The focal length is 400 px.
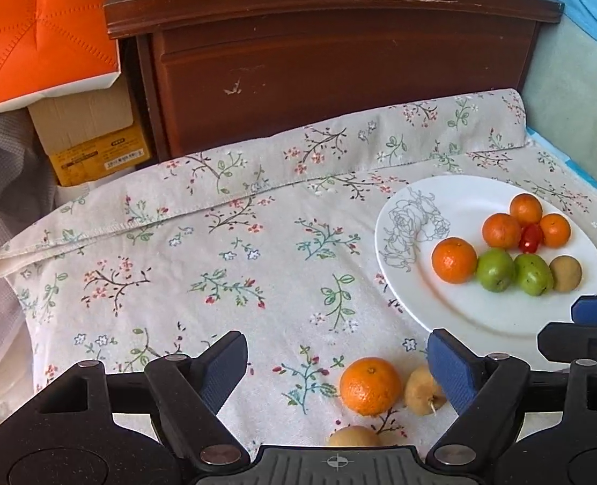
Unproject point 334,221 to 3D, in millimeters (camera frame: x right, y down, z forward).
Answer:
(29, -17, 319)

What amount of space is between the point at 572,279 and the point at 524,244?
5.0 cm

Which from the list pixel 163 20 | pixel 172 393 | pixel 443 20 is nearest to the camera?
pixel 172 393

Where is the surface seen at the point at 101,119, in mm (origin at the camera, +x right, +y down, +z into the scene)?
(-229, -139, 405)

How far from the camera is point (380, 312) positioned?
258 mm

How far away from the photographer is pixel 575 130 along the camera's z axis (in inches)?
15.67

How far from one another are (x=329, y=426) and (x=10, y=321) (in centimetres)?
45.3

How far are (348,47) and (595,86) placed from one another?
0.986 ft

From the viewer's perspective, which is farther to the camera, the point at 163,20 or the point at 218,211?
the point at 218,211

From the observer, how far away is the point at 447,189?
1.101 feet

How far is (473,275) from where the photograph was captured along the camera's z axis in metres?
0.27

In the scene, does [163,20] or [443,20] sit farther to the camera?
[443,20]

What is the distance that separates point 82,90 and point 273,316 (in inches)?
12.00

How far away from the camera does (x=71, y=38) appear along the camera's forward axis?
30.6 cm

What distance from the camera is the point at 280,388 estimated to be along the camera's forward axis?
224mm

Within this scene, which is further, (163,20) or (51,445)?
(163,20)

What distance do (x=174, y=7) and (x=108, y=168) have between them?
0.29 m

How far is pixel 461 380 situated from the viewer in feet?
0.34

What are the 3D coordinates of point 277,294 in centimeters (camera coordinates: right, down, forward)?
(-1.4, 3.5, 26.9)

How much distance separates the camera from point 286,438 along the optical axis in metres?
0.20

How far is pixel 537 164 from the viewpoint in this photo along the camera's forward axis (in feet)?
1.30

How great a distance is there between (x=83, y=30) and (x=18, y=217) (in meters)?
0.24

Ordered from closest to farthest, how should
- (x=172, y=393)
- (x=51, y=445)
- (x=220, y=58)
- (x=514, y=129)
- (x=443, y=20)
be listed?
1. (x=51, y=445)
2. (x=172, y=393)
3. (x=220, y=58)
4. (x=443, y=20)
5. (x=514, y=129)
